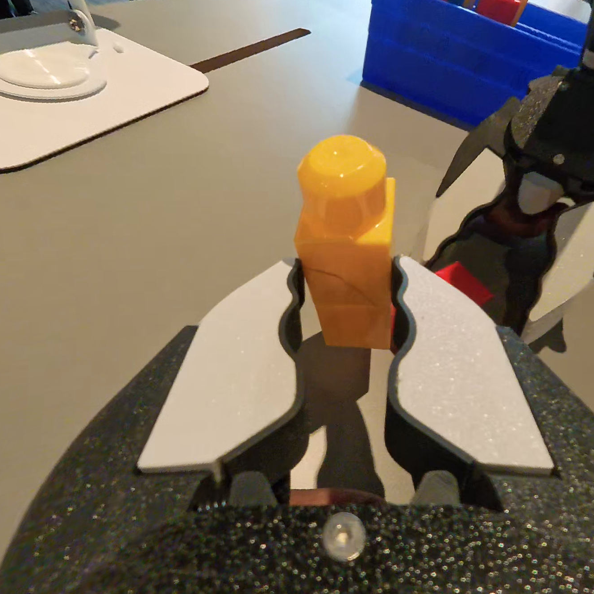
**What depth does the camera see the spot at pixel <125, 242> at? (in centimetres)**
The spot at pixel <125, 242> sits about 23.2 centimetres away.

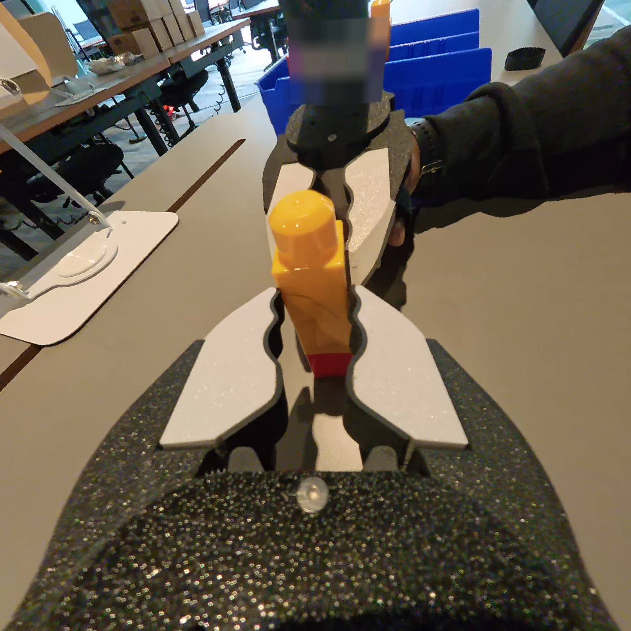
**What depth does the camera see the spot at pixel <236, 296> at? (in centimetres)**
The spot at pixel <236, 296> sits about 26.9 centimetres away.

